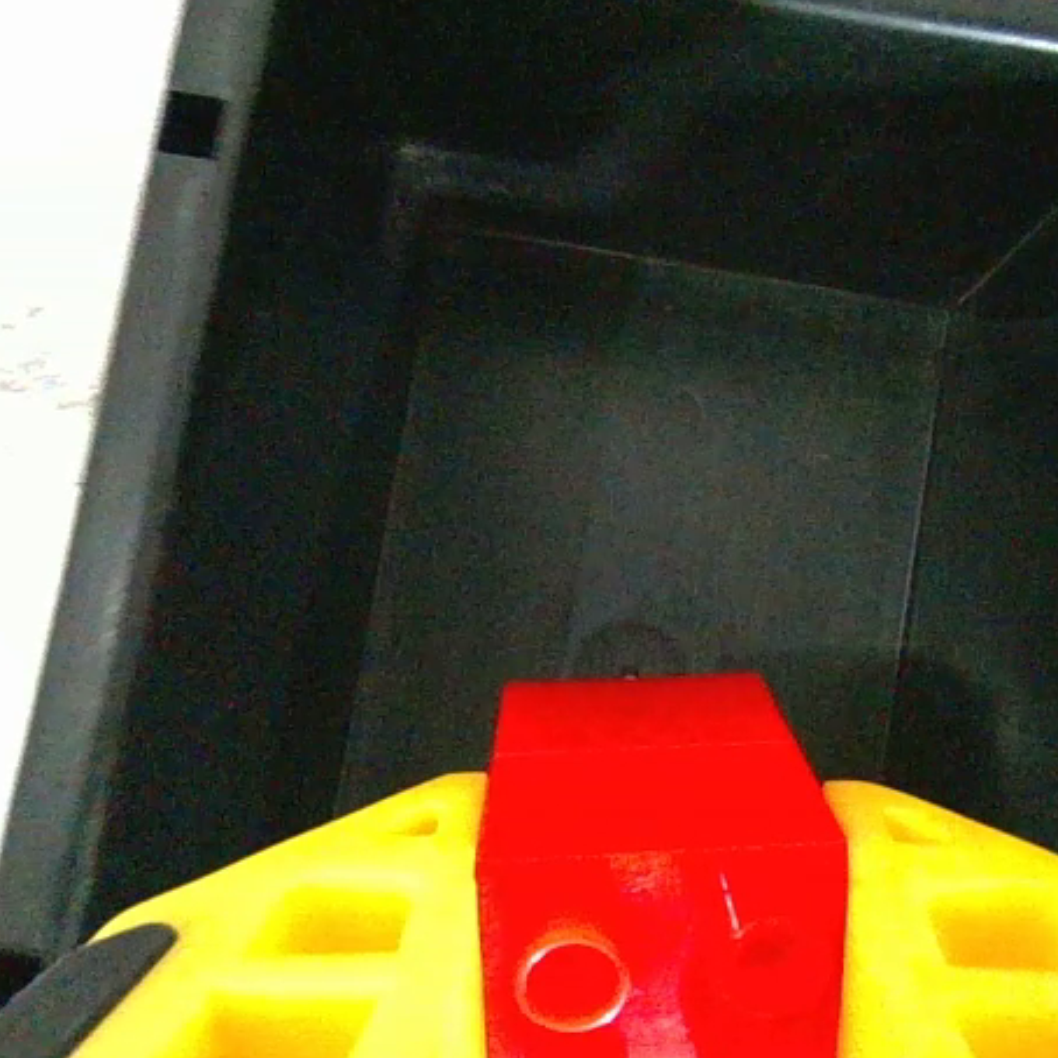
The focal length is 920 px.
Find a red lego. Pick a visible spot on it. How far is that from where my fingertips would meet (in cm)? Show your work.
Where the fingertips would meet: pixel (663, 837), depth ≈ 9.5 cm
Red lego: pixel (665, 858), depth ≈ 6.8 cm
Forward = object depth - fingertip depth = 6.8 - 9.5 = -2.7 cm
Right of the fingertips ≈ 0.0 cm
Down from the fingertips ≈ -0.7 cm
Distance = sqrt(forward^2 + right^2 + down^2) = sqrt((-2.7)^2 + 0.0^2 + (-0.7)^2) = 2.8 cm
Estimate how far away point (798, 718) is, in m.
0.17
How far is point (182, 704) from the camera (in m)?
0.10
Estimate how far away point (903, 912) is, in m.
0.07
